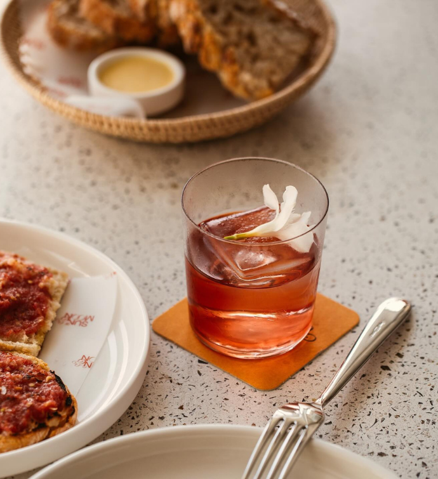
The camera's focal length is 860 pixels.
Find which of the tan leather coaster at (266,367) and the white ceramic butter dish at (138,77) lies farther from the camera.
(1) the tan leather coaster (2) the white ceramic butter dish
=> (2)
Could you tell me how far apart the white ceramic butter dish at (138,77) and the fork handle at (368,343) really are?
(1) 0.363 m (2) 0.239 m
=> (1)
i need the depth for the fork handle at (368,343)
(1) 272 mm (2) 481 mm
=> (2)
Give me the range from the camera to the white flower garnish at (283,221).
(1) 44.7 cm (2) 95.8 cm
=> (1)
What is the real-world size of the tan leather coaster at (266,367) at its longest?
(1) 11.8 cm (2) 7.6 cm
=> (1)
